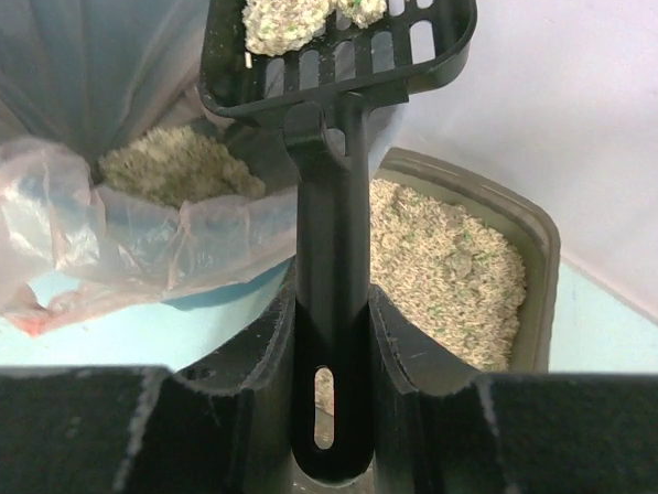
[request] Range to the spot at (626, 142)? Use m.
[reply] 0.390 m
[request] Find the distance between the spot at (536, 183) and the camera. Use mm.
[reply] 479 mm
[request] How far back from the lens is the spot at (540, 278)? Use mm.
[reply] 434 mm
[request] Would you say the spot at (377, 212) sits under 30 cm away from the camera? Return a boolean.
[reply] False
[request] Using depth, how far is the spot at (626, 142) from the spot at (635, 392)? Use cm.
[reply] 44.9 cm
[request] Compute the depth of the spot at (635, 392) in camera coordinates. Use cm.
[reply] 3.3 cm
